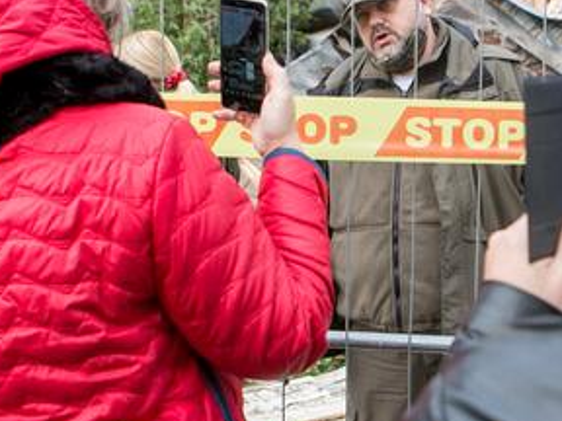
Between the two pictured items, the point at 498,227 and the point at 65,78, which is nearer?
the point at 65,78

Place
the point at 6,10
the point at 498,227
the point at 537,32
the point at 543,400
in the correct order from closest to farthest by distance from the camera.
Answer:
the point at 543,400 → the point at 6,10 → the point at 498,227 → the point at 537,32

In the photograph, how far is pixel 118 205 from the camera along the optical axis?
6.43ft

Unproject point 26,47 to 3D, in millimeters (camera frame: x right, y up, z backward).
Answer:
(-393, 254, -1969)

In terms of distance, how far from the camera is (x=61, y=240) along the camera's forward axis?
6.50 ft

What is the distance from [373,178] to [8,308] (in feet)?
7.60

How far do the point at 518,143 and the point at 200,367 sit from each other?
4.65ft

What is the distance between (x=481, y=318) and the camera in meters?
1.25

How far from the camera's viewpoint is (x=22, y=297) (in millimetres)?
2004

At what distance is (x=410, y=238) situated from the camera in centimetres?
410

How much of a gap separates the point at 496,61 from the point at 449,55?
0.51 ft

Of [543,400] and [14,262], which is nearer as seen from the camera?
[543,400]

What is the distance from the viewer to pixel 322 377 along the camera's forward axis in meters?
6.21

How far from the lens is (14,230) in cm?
200

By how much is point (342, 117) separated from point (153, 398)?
1455 millimetres

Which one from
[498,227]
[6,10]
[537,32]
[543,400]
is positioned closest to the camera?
[543,400]

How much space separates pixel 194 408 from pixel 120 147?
45 cm

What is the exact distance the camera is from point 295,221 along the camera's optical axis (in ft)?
7.27

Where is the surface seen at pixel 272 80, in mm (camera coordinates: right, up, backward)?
(-16, 249, -2388)

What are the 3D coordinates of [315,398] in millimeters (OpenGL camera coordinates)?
(165, -878, -5914)

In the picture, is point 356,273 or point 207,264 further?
point 356,273

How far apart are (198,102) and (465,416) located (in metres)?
2.43

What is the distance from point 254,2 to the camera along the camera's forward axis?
2.48 meters
